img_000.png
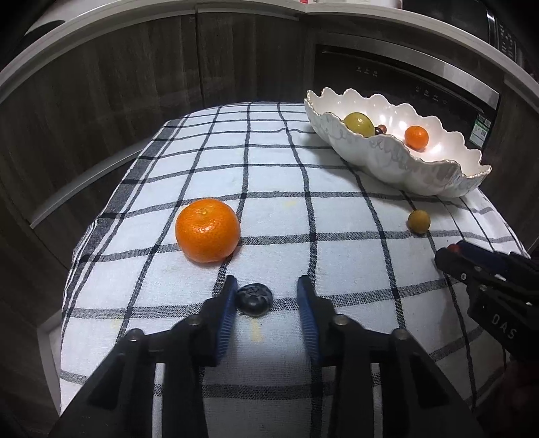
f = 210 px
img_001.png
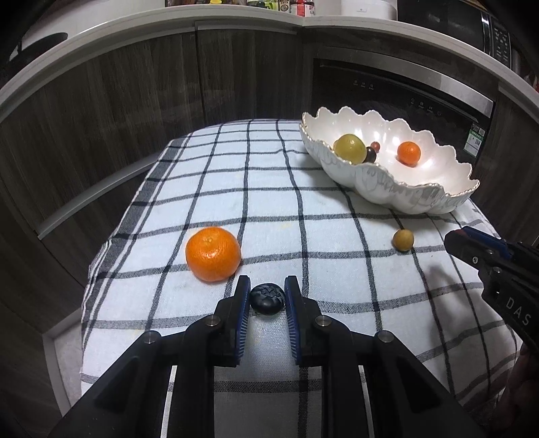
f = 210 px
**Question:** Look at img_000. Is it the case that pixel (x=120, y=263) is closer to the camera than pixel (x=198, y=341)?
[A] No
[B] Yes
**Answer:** A

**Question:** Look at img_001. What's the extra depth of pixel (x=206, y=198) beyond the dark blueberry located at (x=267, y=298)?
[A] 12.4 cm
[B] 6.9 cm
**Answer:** A

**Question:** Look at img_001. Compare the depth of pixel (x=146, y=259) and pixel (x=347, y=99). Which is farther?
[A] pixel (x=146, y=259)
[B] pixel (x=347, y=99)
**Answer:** B

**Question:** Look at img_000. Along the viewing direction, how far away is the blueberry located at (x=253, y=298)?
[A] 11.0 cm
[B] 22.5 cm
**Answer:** A

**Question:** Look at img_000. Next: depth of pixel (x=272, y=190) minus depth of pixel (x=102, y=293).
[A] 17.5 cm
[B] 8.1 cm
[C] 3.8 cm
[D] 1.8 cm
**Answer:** B

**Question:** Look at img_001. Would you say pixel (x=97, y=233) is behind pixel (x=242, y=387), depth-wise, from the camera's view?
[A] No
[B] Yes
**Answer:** B

